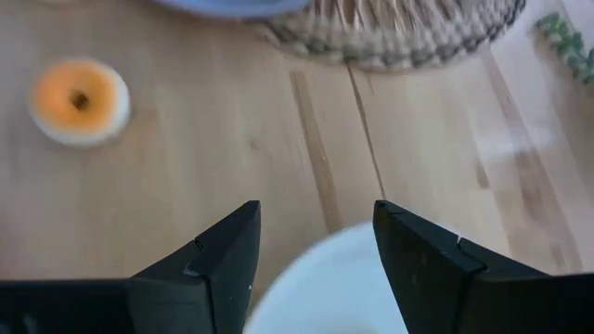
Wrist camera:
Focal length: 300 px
Tell me whether the orange donut @ (79, 98) is above or below the gripper axis in the wrist view, and how far. Answer in cm. Answer in a sentence. Answer: The tool-frame vertical offset from the gripper line to the orange donut @ (79, 98) comes out to 3.2 cm up.
Could you tell me the side and height adjustment to line the gripper up with the white plate @ (329, 297)? Answer in cm. Answer in a sentence. Answer: For the TCP to aim directly at the white plate @ (329, 297), the required in-plane correction is 1.0 cm to the right and 8.4 cm down.
Should the end effector go left or right so it's aligned with the orange donut @ (79, 98)? Answer in a sentence. Answer: To reach the orange donut @ (79, 98), the hand has to go left.
